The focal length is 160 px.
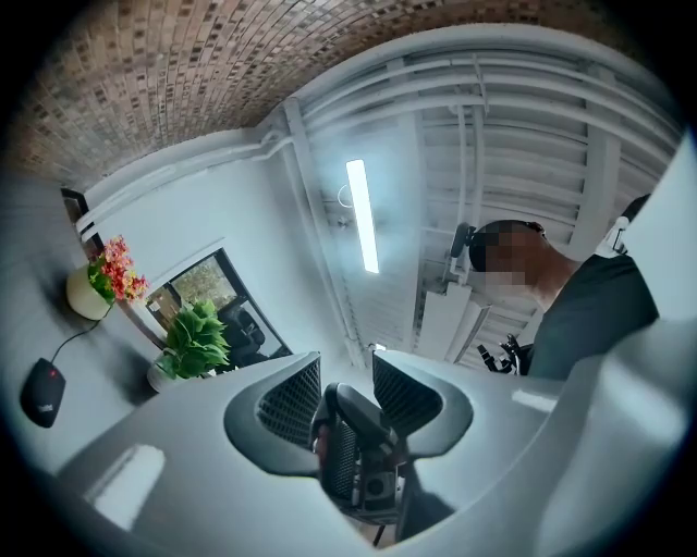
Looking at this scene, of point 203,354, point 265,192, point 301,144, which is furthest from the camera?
point 265,192

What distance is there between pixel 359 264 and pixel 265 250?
160.4 centimetres

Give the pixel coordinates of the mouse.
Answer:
[44, 393]

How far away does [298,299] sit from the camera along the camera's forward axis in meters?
3.253

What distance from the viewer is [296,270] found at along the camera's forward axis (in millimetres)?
3025

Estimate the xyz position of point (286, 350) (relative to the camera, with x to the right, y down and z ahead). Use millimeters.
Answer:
(-1413, 1709, 3413)

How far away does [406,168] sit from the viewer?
1.329m

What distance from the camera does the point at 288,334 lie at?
325.0 centimetres

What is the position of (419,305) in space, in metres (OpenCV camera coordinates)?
(1.115, 0.464, 2.457)

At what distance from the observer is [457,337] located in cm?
212.7

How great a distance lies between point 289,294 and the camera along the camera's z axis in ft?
9.930

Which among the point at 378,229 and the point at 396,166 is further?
the point at 378,229

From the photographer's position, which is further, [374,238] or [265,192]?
[265,192]

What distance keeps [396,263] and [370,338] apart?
2.626 m

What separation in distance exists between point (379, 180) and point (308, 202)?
3.231 feet

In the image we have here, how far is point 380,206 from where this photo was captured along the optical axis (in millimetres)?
2048

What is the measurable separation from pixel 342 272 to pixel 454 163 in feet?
7.931

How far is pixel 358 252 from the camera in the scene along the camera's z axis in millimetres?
2747
